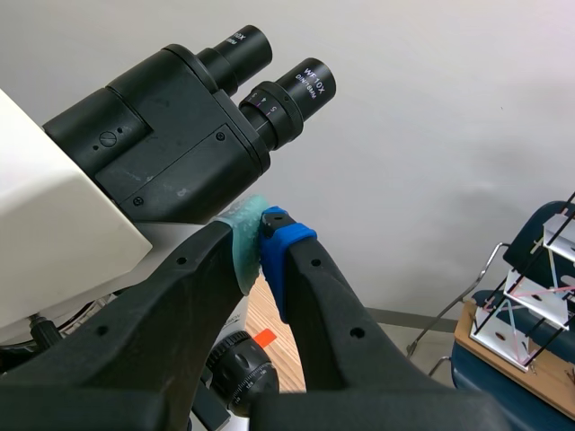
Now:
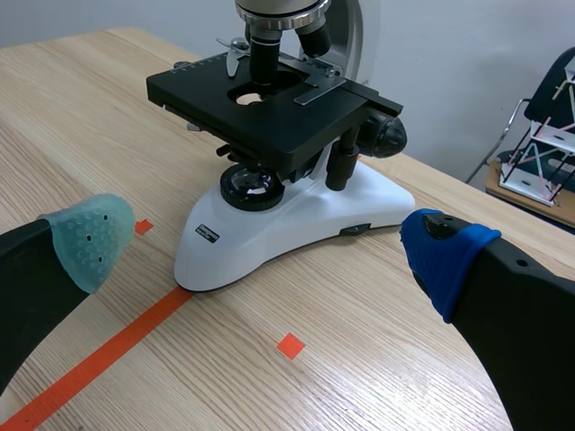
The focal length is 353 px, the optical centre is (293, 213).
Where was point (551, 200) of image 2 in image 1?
[526, 365]
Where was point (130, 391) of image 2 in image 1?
out of view
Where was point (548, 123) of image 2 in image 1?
[526, 276]
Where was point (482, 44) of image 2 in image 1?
[465, 179]
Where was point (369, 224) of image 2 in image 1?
out of view
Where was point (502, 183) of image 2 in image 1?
[473, 335]
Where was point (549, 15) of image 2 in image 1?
[531, 163]
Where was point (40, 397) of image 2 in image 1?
out of view
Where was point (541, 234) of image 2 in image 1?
out of view
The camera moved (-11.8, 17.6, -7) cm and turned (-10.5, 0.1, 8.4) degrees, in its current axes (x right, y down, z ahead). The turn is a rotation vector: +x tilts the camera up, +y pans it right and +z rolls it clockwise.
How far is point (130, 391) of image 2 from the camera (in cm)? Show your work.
Match in image 1: out of view, so can't triangulate
Estimated depth ≈ 28.1 cm
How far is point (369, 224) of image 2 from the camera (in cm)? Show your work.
Match in image 1: out of view, so can't triangulate
Estimated depth ≈ 42.5 cm
